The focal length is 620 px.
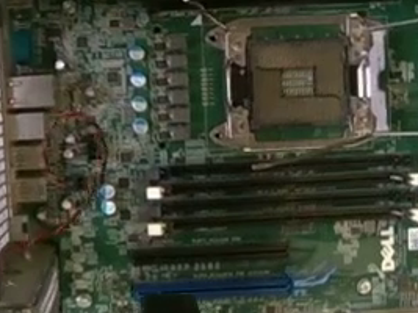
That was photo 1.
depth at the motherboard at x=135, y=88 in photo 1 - 36 centimetres
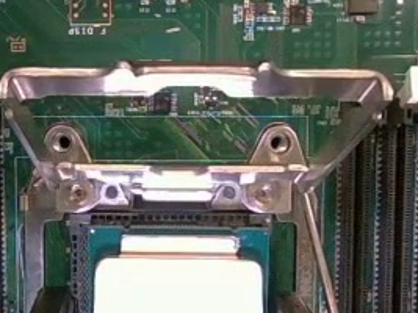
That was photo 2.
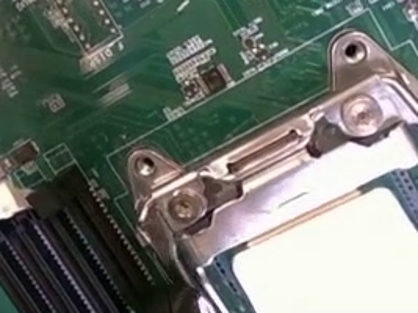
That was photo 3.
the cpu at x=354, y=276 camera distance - 15 centimetres
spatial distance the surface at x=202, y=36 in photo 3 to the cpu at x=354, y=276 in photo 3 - 7 centimetres
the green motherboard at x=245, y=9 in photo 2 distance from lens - 16 centimetres
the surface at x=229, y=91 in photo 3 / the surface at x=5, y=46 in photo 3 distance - 6 centimetres
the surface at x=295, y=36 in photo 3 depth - 15 centimetres
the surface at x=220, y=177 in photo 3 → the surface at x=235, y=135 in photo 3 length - 1 centimetre
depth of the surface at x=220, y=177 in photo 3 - 15 centimetres
